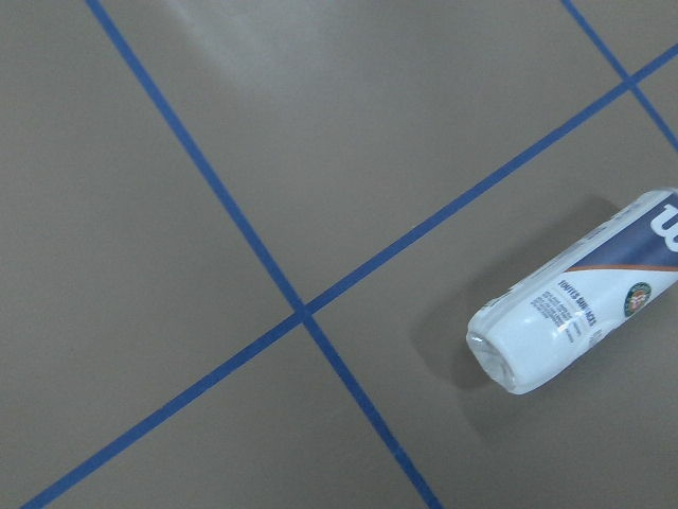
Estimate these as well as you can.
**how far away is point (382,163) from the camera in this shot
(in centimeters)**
44.9 centimeters

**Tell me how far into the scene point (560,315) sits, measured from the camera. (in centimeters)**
37.7 centimeters

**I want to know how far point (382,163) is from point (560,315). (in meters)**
0.197 meters

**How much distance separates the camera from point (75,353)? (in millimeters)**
386 millimeters

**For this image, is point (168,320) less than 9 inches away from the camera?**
no

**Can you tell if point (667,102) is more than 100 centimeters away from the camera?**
no

